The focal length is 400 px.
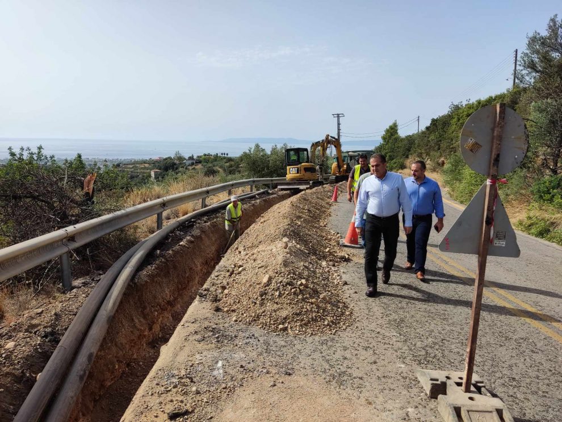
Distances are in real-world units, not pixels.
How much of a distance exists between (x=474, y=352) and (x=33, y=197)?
5.58m

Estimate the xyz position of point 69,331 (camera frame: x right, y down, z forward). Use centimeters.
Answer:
(-196, 112, 368)

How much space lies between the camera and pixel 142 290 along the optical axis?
17.9 feet

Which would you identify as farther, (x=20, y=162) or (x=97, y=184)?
(x=97, y=184)

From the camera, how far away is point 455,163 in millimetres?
23000

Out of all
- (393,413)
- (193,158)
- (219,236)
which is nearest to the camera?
(393,413)

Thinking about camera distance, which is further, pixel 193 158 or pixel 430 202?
pixel 193 158

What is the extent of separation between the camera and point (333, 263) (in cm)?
681

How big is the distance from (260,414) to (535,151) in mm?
16134

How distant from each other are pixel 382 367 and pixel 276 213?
7235mm

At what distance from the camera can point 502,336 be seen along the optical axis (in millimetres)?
4375

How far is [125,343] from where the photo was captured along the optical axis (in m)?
4.81

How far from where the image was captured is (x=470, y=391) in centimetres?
315

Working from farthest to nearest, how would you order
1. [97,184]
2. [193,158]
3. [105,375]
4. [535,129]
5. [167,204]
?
[193,158]
[535,129]
[167,204]
[97,184]
[105,375]

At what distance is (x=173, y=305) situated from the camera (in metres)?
6.39

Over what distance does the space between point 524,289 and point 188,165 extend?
31.9 metres

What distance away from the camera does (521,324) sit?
470cm

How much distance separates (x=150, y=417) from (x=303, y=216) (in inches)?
297

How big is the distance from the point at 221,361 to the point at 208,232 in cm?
568

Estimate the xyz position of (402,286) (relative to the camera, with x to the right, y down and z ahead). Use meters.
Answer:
(1.78, 1.11, 5.84)

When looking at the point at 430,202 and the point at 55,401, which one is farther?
the point at 430,202

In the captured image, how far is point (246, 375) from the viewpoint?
3.51 metres

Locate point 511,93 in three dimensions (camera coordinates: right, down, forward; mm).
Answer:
(18206, -9271, 31297)
